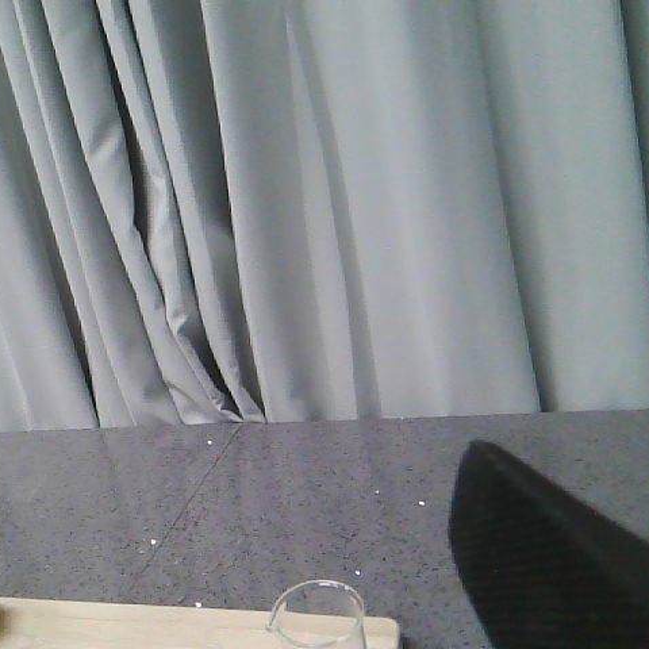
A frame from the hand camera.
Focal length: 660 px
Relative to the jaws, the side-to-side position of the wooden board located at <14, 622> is 6.1 inches to the left.
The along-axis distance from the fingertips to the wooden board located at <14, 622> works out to 10.8 inches.
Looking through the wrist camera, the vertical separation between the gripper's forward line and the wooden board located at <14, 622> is 12.1 inches down.
